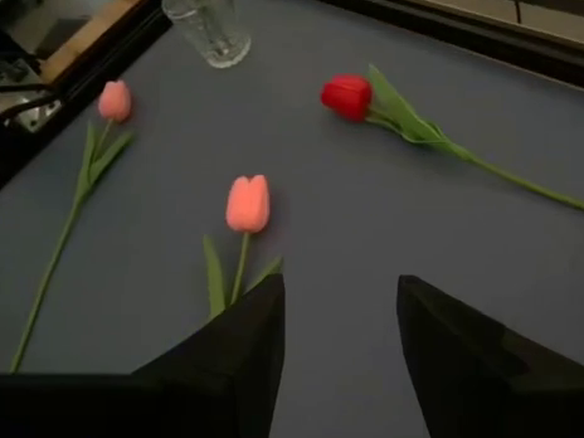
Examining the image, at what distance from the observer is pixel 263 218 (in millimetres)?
319

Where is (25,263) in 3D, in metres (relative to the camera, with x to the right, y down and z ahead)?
(-0.272, 0.046, 0.423)

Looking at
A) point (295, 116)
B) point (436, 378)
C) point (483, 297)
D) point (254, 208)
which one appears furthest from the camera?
point (295, 116)

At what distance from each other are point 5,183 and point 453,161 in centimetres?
51.4

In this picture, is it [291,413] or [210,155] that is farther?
[210,155]

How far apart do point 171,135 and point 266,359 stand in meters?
0.39

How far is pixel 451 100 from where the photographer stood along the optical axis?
0.32 m

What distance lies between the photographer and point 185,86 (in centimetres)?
46.5

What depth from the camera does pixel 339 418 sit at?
0.25 meters

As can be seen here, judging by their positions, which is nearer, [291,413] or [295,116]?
[291,413]

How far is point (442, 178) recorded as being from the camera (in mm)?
295

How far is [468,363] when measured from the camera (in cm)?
6.7

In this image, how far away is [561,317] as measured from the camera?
0.744 ft

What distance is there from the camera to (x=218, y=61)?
1.473ft

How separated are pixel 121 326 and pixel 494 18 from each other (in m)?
0.40

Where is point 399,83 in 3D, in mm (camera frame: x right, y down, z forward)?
(94, -117, 351)

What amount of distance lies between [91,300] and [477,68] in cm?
38.5

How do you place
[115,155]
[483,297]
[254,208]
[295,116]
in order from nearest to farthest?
[483,297], [254,208], [295,116], [115,155]

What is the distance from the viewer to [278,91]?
403 mm

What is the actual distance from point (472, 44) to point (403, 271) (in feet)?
0.68

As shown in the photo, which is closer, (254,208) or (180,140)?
(254,208)

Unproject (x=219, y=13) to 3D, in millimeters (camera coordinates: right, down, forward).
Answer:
(-72, -205, 407)

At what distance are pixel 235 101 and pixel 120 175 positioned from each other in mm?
144
